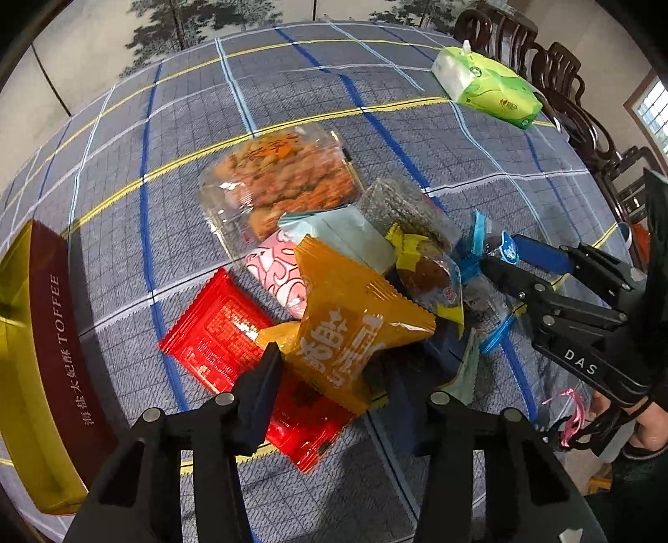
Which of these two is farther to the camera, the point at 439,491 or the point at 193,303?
the point at 193,303

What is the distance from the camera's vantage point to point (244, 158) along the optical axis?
15.2cm

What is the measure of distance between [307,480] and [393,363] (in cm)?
9.5

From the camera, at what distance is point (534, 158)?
0.724 ft

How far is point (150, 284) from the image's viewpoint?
0.142m

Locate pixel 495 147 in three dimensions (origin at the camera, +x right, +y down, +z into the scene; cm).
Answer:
(18.2, -15.3, 21.5)

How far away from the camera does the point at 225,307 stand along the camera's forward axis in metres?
0.132

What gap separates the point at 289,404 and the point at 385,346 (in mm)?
61

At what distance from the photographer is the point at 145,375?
4.91 inches

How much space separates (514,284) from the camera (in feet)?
0.423

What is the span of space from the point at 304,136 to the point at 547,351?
207mm

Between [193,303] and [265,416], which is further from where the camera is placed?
[193,303]

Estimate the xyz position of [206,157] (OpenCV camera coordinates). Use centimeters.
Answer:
(-10.4, -10.4, 17.4)

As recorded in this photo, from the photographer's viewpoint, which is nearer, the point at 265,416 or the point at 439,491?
the point at 439,491

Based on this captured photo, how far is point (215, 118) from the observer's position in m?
0.189

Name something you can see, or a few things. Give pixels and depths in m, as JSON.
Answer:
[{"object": "red packet", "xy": [234, 346], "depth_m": 0.126}, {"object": "orange packet", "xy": [355, 325], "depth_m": 0.094}, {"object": "pink packet", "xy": [276, 271], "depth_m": 0.129}, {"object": "pale blue packet", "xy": [337, 238], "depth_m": 0.123}, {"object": "dark seaweed block", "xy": [401, 212], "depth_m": 0.136}]

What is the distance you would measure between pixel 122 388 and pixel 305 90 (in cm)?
30.0

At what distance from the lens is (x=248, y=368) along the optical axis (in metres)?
0.124
